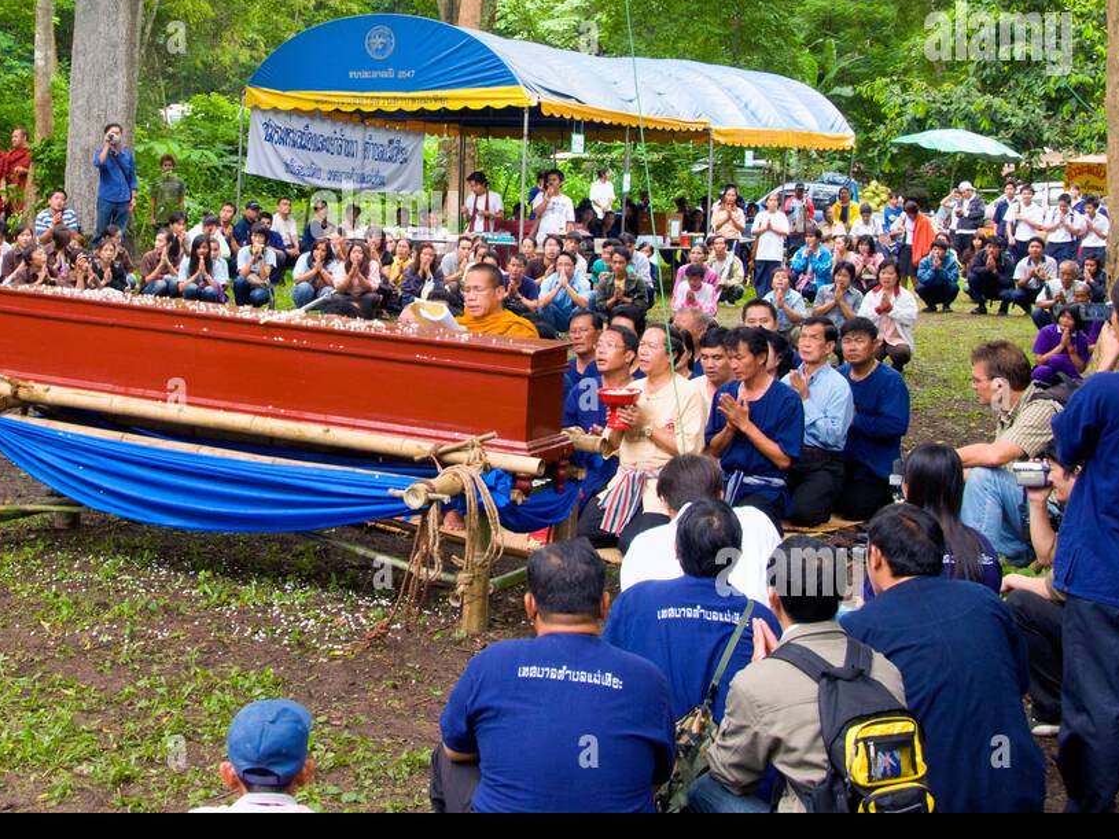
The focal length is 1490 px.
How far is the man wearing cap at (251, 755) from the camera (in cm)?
306.8
